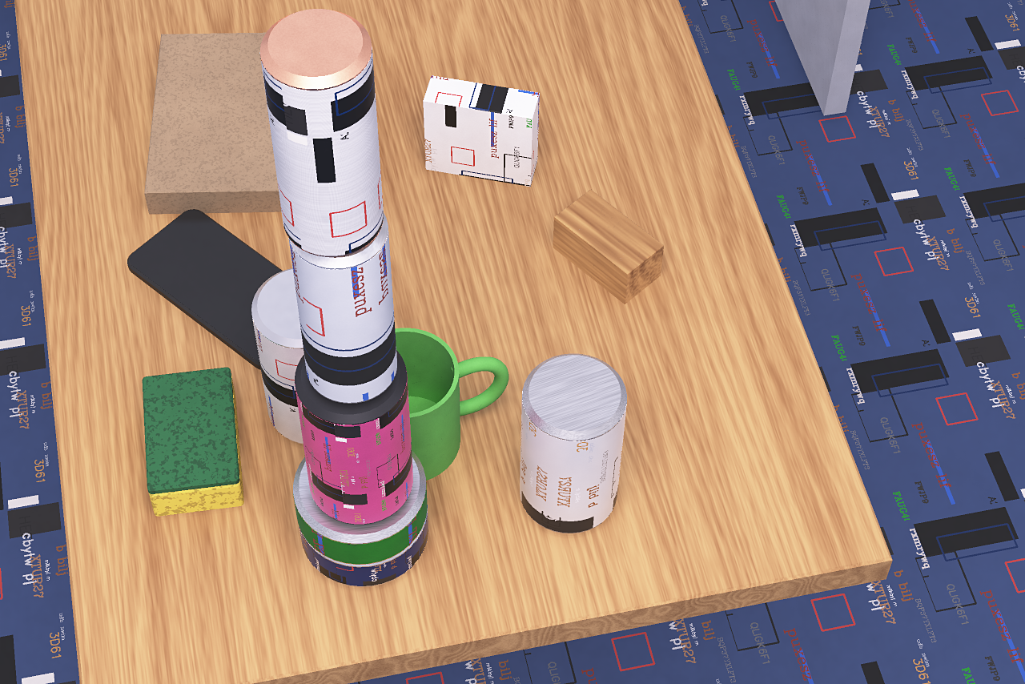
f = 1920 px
Prompt: Check whether the distance from the camera to the point at <481, 85> is below 0.8 m. True or false?
Response: False.

Prompt: Would the phone near <207, 277> be more than 0.8 m from the camera in this shot? True or false?
Response: True.

Prompt: What's the z-distance of the can near <324, 130> from the camera in m? No need to be exact. Digits only.
Response: 0.9

Prompt: Roughly how far is the sponge near <192, 441> from the can near <324, 130> in the actual scene in m? No need to be exact. Digits only.
Response: 0.4

Prompt: How far does the camera sit from the point at <160, 163> in m? No need to be exact. Digits only.
Response: 1.4

Prompt: Quick one: the point at <733, 124> or the point at <403, 282>, which is farther out from the camera?
Response: point at <733, 124>

